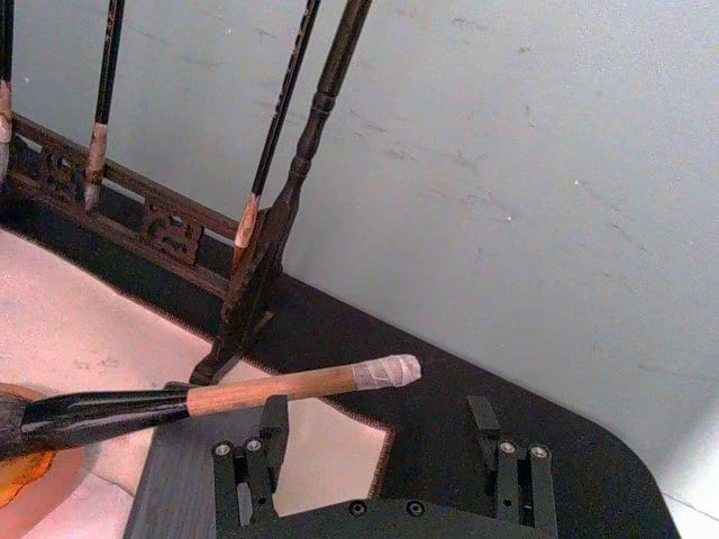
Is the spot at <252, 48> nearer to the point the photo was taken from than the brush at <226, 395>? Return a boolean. false
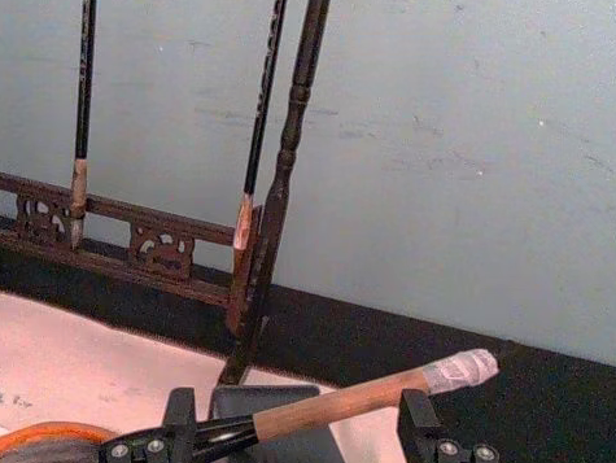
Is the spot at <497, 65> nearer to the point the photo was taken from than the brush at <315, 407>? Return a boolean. false
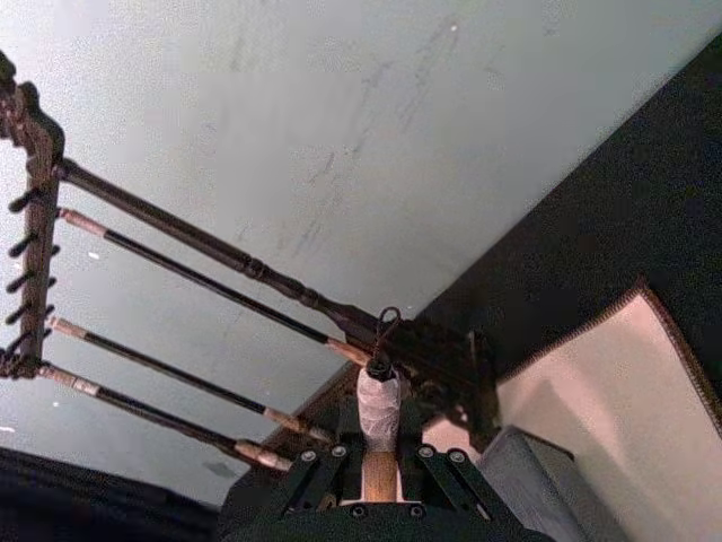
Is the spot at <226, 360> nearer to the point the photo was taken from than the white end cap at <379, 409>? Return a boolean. false
